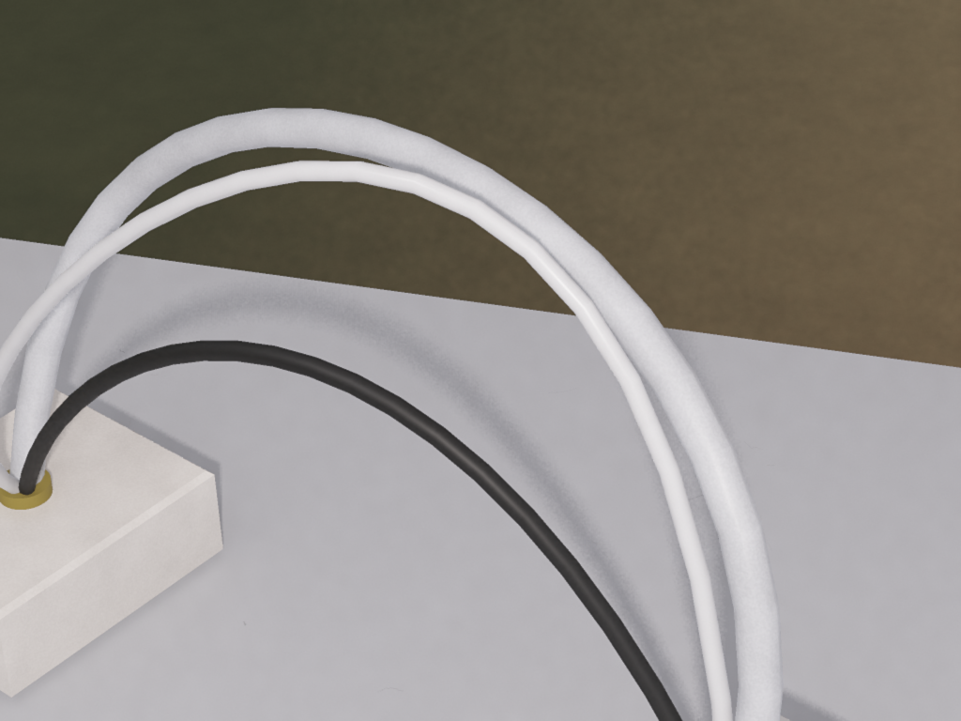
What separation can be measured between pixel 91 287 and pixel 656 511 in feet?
0.905

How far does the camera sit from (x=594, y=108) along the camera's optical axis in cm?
281.4

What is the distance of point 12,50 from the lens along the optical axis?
2.965 metres

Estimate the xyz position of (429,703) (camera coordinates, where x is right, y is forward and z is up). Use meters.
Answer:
(-0.017, 0.899, -0.115)

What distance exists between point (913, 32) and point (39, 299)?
222.0cm

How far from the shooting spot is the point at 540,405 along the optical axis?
1.035 metres

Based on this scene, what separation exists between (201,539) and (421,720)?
0.380 feet

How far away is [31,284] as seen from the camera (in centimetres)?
111.7

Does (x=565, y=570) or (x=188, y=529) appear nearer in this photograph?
(x=565, y=570)

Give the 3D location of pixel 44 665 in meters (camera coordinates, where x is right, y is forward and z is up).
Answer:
(-0.148, 0.913, -0.104)

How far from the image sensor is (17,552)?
2.994ft

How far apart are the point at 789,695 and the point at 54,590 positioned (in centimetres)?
24.9

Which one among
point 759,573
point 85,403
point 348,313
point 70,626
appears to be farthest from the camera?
point 348,313

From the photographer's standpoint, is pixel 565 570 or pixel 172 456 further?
pixel 172 456

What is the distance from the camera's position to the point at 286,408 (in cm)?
103.9

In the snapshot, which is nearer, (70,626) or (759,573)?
(759,573)

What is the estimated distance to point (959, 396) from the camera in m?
1.029

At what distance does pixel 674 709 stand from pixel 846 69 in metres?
2.188

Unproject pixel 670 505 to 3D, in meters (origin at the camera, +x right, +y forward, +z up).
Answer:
(0.051, 0.718, -0.039)

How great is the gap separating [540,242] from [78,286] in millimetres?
237

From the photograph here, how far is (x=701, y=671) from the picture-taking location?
0.907 metres

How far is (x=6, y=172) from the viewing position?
2.751 metres

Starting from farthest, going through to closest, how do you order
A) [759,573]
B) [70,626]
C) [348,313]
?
1. [348,313]
2. [70,626]
3. [759,573]
